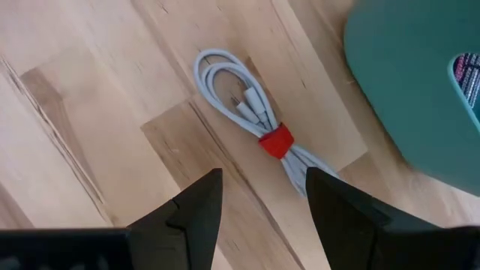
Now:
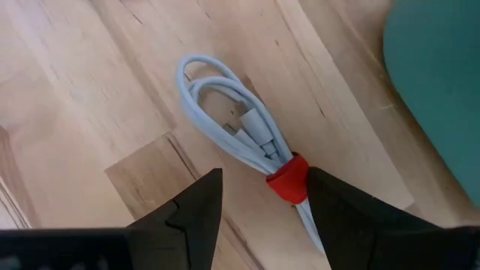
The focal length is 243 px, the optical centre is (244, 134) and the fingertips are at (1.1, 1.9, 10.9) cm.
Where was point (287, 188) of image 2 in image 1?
[273, 147]
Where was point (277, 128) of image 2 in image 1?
[268, 103]
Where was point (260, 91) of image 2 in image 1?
[258, 67]
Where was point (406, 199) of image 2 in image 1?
[362, 149]
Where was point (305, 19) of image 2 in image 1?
[292, 14]
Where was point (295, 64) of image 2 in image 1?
[285, 47]
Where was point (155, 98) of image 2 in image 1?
[178, 70]
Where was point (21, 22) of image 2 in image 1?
[69, 7]
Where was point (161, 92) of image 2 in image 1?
[183, 66]
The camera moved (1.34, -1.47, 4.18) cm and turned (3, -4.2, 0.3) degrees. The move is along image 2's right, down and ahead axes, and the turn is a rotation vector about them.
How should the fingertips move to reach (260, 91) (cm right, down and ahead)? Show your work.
Match in image 1: (258, 67)
Lens distortion: small
Without the rotation = (258, 67) rotated by (-3, 4.2, -0.3) degrees = (275, 80)
Disparity in x = 275 − 260 = 15 px
Pixels from centre = 275 − 244 = 31 px
Depth = (focal length × move right − pixels from centre × move ahead) ÷ disparity = (243 × 1.34 − 31 × 4.18) ÷ 15 = (325.62 − 129.58) ÷ 15 = 196.04 ÷ 15 = 13.1 cm
Right of the camera = (x − centre x) × depth ÷ focal length = (260 − 244) × 13.1 ÷ 243 = 0.9 cm
Down from the camera = (y − centre y) × depth ÷ focal length = (91 − 134) × 13.1 ÷ 243 = -2.3 cm
From the fingertips = (right, down, depth) − fingertips = (0.9, -2.3, 13.1) − (1.1, 1.9, 10.9) = (-0.2, -4.2, 2.2) cm
Would closing now pinch that exact spot? no
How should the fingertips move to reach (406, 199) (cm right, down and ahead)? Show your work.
Match in image 1: (362, 149)
Lens distortion: small
Without the rotation = (362, 149) rotated by (-3, 4.2, -0.3) degrees = (386, 162)
Disparity in y = 162 − 199 = -37 px
Pixels from centre = 162 − 134 = 28 px
Depth = (focal length × move down − pixels from centre × move ahead) ÷ disparity = (243 × (-1.47) − 28 × 4.18) ÷ (-37) = (-357.21 − 117.04) ÷ (-37) = -474.25 ÷ (-37) = 12.8 cm
Right of the camera = (x − centre x) × depth ÷ focal length = (406 − 244) × 12.8 ÷ 243 = 8.5 cm
Down from the camera = (y − centre y) × depth ÷ focal length = (199 − 134) × 12.8 ÷ 243 = 3.4 cm
From the fingertips = (right, down, depth) − fingertips = (8.5, 3.4, 12.8) − (1.1, 1.9, 10.9) = (7.4, 1.5, 1.9) cm
Would closing now pinch that exact spot? no
